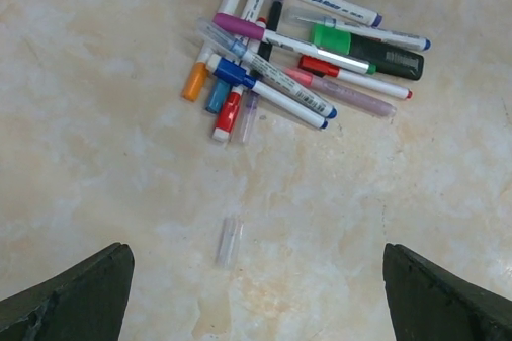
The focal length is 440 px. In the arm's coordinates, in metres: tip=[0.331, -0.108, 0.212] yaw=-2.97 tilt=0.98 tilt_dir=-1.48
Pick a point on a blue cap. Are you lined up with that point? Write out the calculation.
Blue cap: pixel (221, 89)
Spot straight below the gripper: (224, 251)
Error right in the picture ~ -0.005 m
Error up in the picture ~ 0.129 m
Picture right, in the arm's axes = (cos(yaw), sin(yaw)) = (cos(-2.97), sin(-2.97)) = (-0.985, -0.171)
Picture up, in the arm's axes = (-sin(yaw), cos(yaw)) = (0.171, -0.985)
Move = error right * picture right + error up * picture up = -0.005 * (-0.985, -0.171) + 0.129 * (0.171, -0.985) = (0.027, -0.126) m
New position = tip + move = (0.331, -0.108) + (0.027, -0.126) = (0.358, -0.234) m
Length of the move = sqrt(0.027**2 + (-0.126)**2) = 0.129 m
Lined up (within 0.02 m)? 0.129 >= 0.02, so no
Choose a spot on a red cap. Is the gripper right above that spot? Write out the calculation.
Red cap: pixel (313, 64)
Spot straight below the gripper: (224, 251)
Error right in the picture ~ 0.072 m
Error up in the picture ~ 0.157 m
Picture right, in the arm's axes = (cos(yaw), sin(yaw)) = (cos(-2.97), sin(-2.97)) = (-0.985, -0.171)
Picture up, in the arm's axes = (-sin(yaw), cos(yaw)) = (0.171, -0.985)
Move = error right * picture right + error up * picture up = 0.072 * (-0.985, -0.171) + 0.157 * (0.171, -0.985) = (-0.044, -0.167) m
New position = tip + move = (0.331, -0.108) + (-0.044, -0.167) = (0.287, -0.275) m
Length of the move = sqrt((-0.044)**2 + (-0.167)**2) = 0.173 m
Lined up (within 0.02 m)? 0.173 >= 0.02, so no
